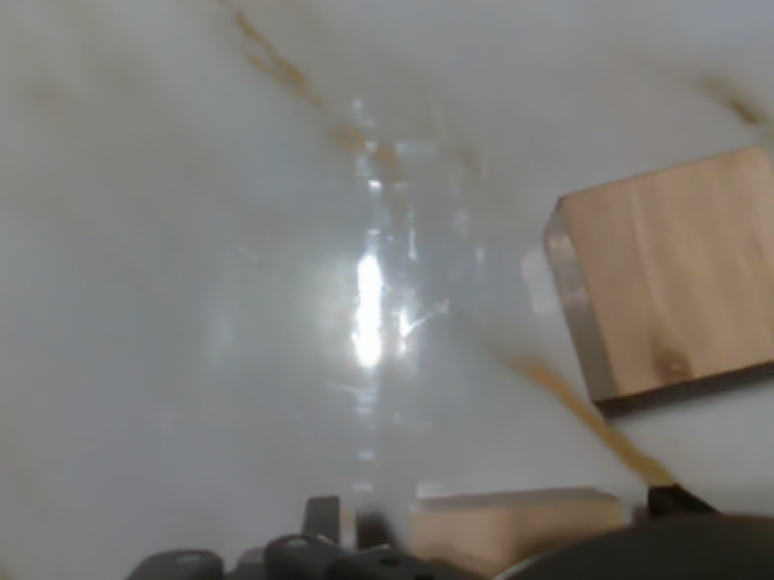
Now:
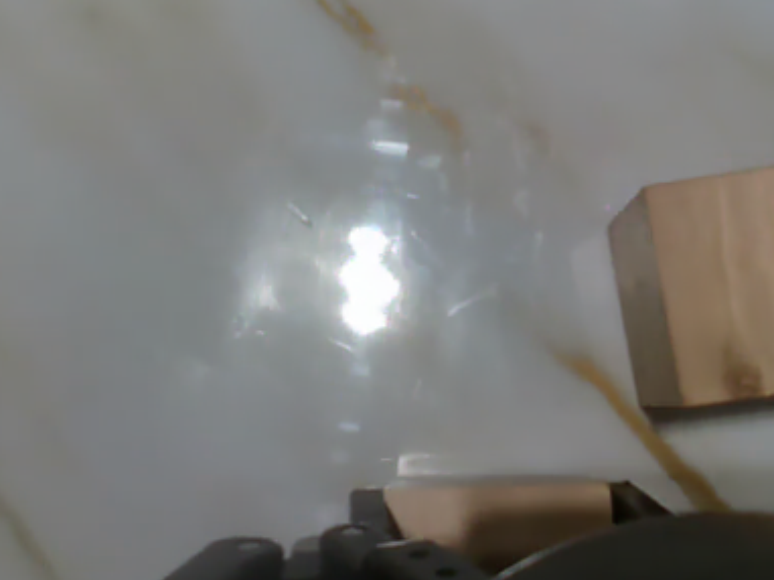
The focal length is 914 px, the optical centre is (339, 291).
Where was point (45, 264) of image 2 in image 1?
[16, 331]
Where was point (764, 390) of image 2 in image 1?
[694, 373]
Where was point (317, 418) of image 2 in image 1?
[288, 450]
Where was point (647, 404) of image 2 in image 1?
[595, 399]
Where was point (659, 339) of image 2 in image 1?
[595, 337]
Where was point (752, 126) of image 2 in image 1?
[668, 129]
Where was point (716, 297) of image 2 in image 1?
[640, 290]
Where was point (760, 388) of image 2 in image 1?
[690, 372]
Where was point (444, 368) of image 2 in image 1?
[405, 388]
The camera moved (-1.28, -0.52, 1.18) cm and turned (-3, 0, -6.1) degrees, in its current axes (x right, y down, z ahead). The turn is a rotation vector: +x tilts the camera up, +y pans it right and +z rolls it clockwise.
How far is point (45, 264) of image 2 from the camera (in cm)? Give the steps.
In image 1: (16, 331)
Lens distortion: small
Corrected for the turn = (16, 331) rotated by (3, 0, 6.1) degrees = (16, 249)
Shift in x = 16 − 45 = -29 px
Pixels from centre = 16 − 339 = -323 px
Depth = (focal length × move right − pixels from centre × move ahead) ÷ shift = (914 × (-1.28) − (-323) × 1.18) ÷ (-29) = (-1169.92 − (-381.14)) ÷ (-29) = -788.78 ÷ (-29) = 27.2 cm
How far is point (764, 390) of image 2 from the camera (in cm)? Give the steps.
In image 1: (694, 373)
Lens distortion: small
Corrected for the turn = (694, 373) rotated by (3, 0, 6.1) degrees = (684, 362)
Shift in x = 684 − 764 = -80 px
Pixels from centre = 684 − 339 = 345 px
Depth = (focal length × move right − pixels from centre × move ahead) ÷ shift = (914 × (-1.28) − 345 × 1.18) ÷ (-80) = (-1169.92 − 407.1) ÷ (-80) = -1577.02 ÷ (-80) = 19.7 cm
